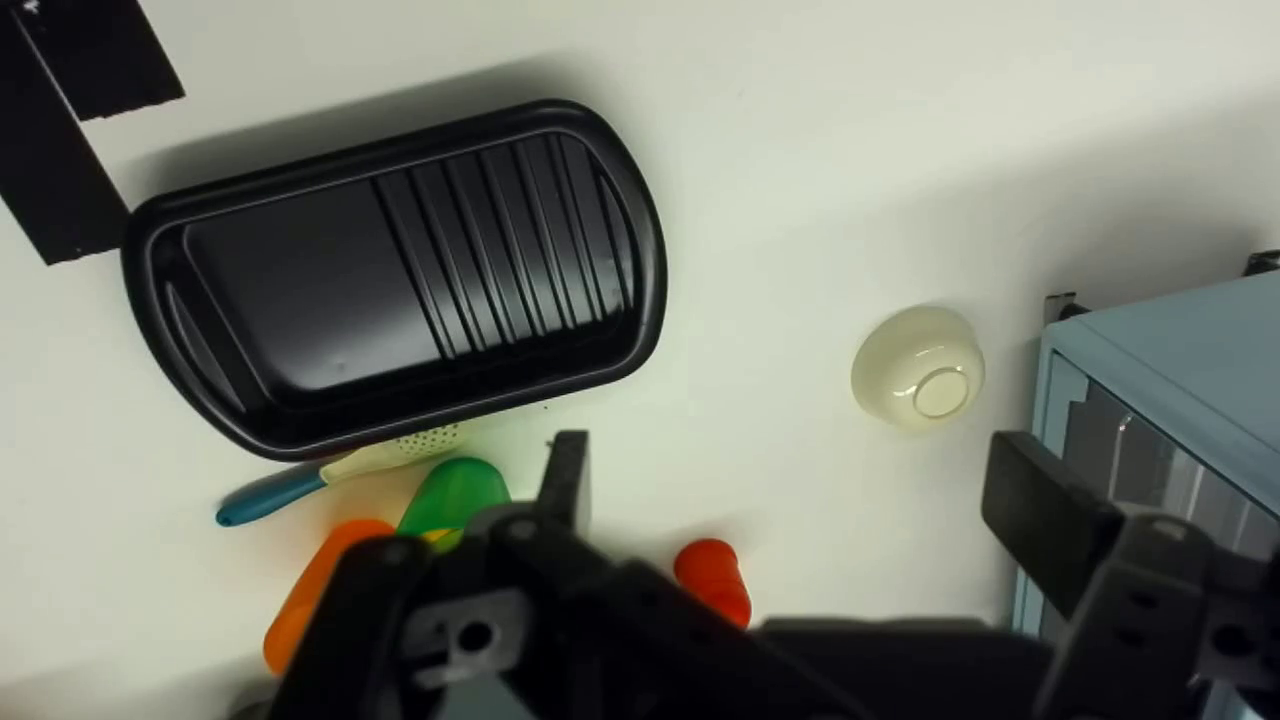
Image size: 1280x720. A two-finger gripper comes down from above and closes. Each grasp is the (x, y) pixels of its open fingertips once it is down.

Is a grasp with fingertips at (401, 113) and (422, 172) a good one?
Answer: Yes

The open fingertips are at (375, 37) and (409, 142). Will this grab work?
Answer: No

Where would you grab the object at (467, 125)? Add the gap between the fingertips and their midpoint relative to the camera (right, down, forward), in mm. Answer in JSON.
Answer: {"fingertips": [[368, 115], [397, 184]], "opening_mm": 34, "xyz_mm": [-125, -103, 354]}

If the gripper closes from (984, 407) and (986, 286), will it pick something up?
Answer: No

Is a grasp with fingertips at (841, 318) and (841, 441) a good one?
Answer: No

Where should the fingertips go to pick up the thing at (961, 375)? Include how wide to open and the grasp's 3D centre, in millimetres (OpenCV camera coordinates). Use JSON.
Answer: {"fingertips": [[847, 382], [982, 343]], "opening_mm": 87, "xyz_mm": [169, 0, 455]}

